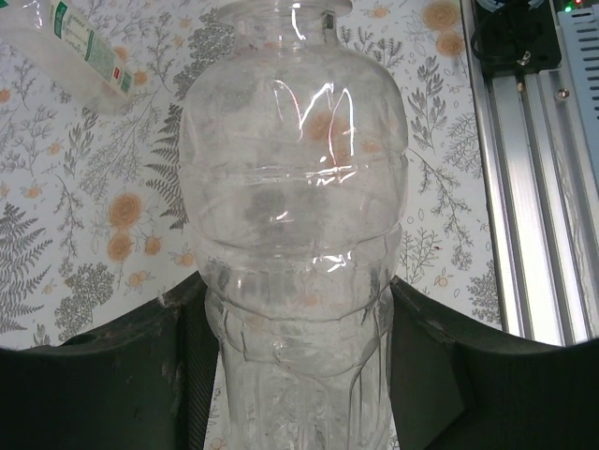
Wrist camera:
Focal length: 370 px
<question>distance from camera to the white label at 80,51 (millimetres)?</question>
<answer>361</answer>
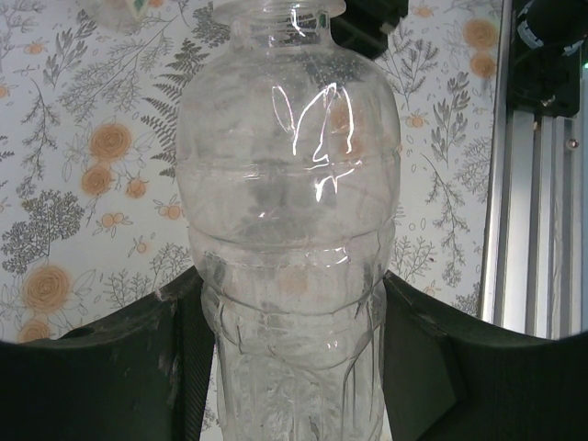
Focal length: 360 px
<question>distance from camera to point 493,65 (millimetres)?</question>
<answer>385</answer>
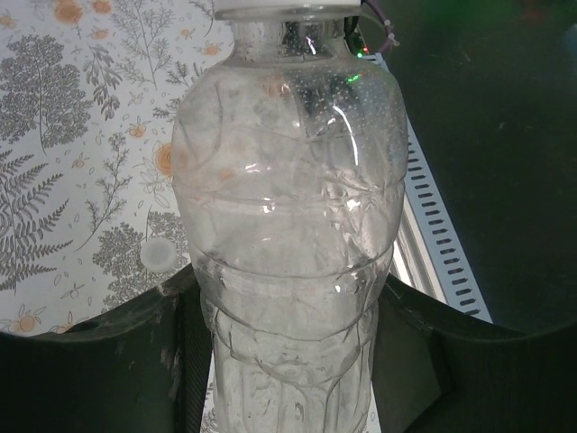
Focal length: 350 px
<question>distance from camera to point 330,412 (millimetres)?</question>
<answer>94</answer>
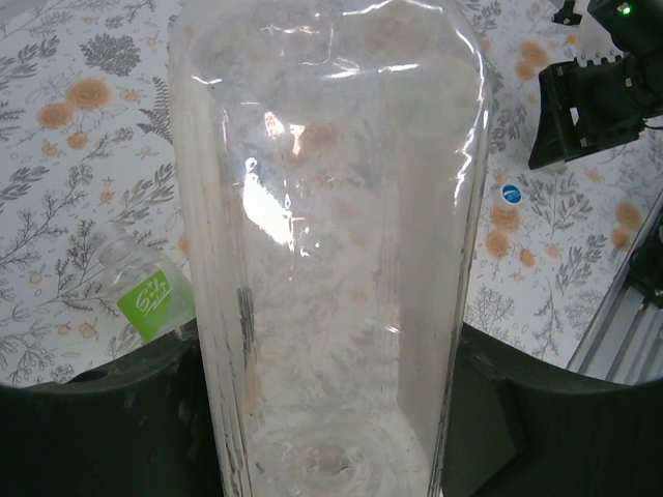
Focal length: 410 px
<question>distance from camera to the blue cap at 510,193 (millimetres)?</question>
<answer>475</answer>
